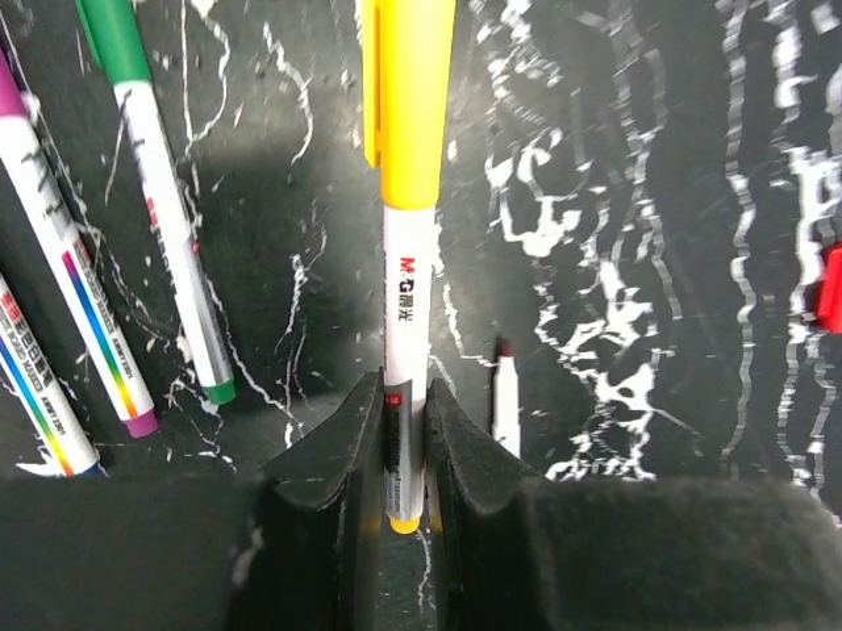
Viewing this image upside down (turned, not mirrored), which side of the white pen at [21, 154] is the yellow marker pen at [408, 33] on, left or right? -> Left.
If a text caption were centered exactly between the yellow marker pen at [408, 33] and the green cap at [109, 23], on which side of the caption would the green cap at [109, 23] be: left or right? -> Left.
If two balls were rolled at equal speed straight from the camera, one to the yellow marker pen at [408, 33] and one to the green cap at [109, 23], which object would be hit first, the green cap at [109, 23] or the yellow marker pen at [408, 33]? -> The yellow marker pen.
